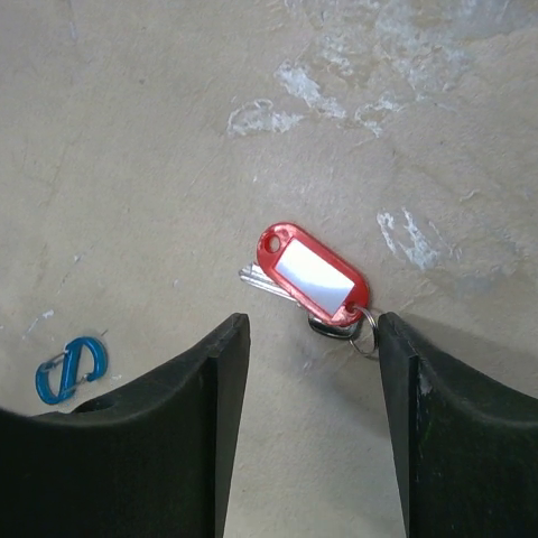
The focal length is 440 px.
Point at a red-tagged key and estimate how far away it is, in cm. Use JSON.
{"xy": [323, 283], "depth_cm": 16.1}
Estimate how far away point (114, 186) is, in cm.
20.3
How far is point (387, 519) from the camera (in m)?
0.156
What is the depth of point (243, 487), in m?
0.181
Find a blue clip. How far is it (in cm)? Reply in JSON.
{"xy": [68, 358], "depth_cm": 21.4}
